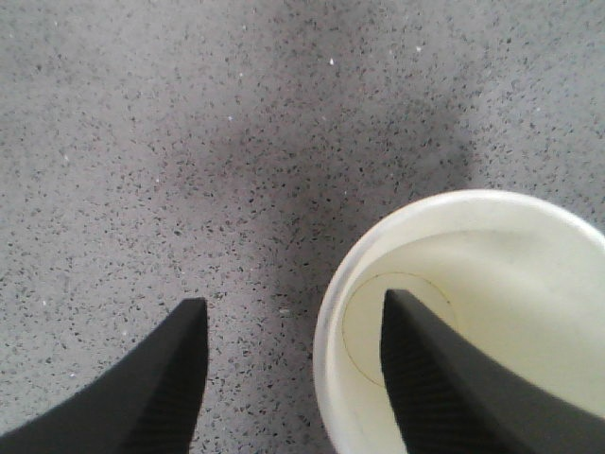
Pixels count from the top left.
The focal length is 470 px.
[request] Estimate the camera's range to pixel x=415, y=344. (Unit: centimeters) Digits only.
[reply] 9.5
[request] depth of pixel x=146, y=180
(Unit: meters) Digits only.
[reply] 0.273
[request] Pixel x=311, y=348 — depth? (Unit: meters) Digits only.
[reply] 0.249
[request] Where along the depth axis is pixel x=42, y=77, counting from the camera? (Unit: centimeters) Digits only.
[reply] 28.9
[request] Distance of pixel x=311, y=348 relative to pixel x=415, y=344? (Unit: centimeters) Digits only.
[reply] 16.2
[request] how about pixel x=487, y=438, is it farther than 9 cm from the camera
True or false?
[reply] false
